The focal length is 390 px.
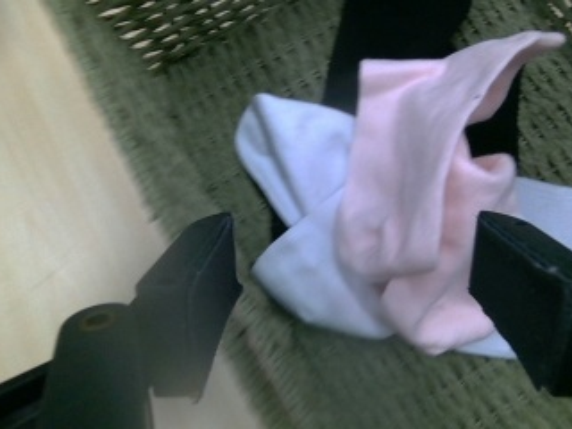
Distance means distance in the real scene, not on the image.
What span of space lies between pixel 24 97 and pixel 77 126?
47 mm

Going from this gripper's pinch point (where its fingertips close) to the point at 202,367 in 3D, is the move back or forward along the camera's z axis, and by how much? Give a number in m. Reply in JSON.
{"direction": "back", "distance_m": 0.034}

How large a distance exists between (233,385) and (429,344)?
0.122 metres

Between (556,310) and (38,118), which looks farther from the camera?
(38,118)

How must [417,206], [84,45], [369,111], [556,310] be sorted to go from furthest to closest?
[369,111] → [417,206] → [84,45] → [556,310]

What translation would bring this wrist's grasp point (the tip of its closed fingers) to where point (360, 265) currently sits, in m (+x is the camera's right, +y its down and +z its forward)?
(0.021, 0.020, 0.091)

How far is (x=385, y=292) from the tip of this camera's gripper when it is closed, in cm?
9.5

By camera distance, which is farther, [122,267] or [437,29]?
[122,267]

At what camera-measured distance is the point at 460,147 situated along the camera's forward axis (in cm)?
16.6

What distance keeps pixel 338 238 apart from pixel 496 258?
0.418 feet

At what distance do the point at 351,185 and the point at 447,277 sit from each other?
0.069 m

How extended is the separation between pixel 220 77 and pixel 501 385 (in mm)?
254

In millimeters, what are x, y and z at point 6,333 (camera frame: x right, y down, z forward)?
(-176, 75, 261)

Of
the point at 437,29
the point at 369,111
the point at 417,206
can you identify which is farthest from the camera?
the point at 437,29

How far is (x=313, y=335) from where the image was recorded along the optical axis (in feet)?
0.749

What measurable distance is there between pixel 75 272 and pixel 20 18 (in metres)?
0.194

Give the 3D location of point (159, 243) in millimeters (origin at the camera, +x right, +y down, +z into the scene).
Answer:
(-80, 19, 256)

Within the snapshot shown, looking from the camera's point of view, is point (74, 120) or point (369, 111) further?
point (74, 120)

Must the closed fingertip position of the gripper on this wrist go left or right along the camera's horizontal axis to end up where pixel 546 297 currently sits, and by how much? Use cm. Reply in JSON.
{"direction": "right", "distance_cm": 2.9}

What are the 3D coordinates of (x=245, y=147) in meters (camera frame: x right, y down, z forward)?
(-0.023, -0.039, 0.230)

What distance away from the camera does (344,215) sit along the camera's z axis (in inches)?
8.21

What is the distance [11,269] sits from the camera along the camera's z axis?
0.267 metres

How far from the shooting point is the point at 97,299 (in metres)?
0.257

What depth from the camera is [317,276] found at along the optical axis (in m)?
0.208

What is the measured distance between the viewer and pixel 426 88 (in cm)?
18.6

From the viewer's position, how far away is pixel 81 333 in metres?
0.064

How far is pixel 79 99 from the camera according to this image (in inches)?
11.09
